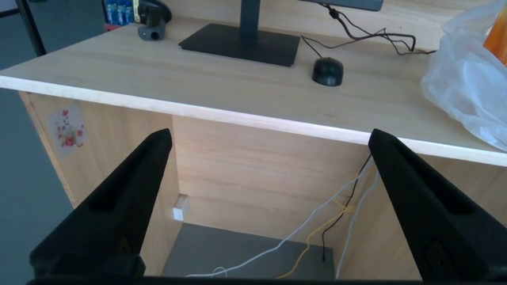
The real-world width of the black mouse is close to 48 mm.
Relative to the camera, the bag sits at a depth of 328 mm.
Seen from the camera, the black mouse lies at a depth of 420 mm.
